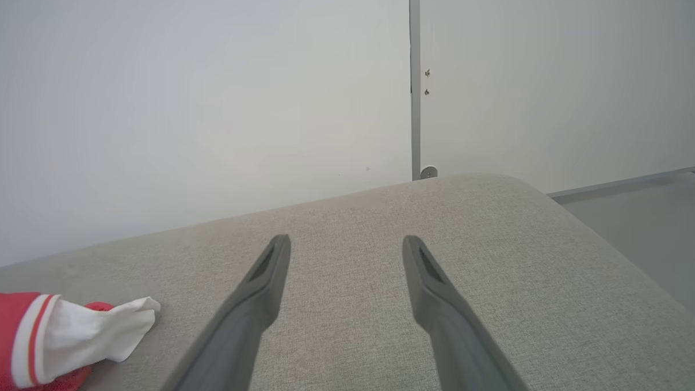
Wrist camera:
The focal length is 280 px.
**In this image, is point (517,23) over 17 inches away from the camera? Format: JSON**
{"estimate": true}

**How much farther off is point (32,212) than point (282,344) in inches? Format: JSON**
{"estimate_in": 12.6}

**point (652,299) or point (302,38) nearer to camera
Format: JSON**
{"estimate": "point (652,299)"}

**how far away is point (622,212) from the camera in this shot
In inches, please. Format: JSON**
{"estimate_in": 33.5}

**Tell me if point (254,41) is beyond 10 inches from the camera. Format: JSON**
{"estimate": true}

